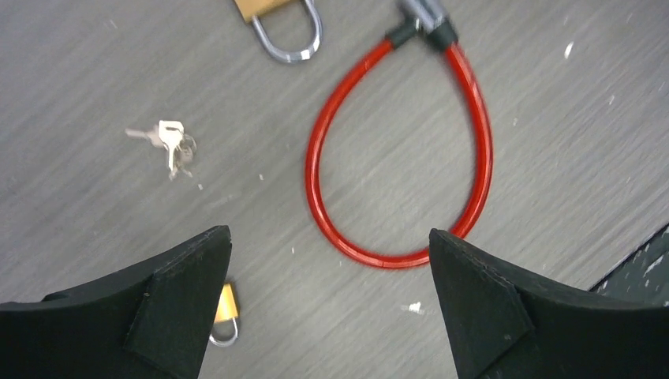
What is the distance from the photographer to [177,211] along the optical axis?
309mm

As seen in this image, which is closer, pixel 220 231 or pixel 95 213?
pixel 220 231

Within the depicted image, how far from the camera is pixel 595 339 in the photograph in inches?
2.17

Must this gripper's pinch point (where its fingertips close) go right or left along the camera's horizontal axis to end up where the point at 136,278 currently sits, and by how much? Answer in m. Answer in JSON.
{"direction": "left", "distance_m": 0.047}

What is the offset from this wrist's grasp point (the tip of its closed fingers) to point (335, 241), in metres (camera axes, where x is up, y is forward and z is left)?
(-0.027, 0.157, -0.004)

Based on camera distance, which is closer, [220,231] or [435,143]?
[220,231]

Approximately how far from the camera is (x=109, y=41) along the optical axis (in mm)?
300

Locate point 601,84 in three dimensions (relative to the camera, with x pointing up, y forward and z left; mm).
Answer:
(100, 318, -252)

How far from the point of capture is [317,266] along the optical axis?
316 mm

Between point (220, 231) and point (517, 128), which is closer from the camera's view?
point (220, 231)

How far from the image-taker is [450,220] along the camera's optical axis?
0.319 meters

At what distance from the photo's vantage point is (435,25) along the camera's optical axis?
0.949ft

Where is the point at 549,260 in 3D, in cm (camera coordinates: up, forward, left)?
(-6.7, 32.4, -20.6)

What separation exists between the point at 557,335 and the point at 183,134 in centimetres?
31.0

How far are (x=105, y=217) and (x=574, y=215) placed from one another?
0.438 metres

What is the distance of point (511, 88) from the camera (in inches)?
12.40

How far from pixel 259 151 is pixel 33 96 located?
20.5 cm

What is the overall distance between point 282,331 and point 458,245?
249 mm

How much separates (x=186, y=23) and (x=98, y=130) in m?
0.125

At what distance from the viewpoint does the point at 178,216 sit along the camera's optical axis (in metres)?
0.309

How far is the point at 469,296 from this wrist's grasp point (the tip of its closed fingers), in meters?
0.065

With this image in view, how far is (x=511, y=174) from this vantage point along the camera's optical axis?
0.319 meters

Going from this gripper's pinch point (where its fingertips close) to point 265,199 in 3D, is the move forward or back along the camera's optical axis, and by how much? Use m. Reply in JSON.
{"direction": "forward", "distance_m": 0.162}

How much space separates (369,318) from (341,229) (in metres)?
0.089

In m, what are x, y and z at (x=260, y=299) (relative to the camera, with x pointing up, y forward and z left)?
(-0.101, 0.316, 0.068)
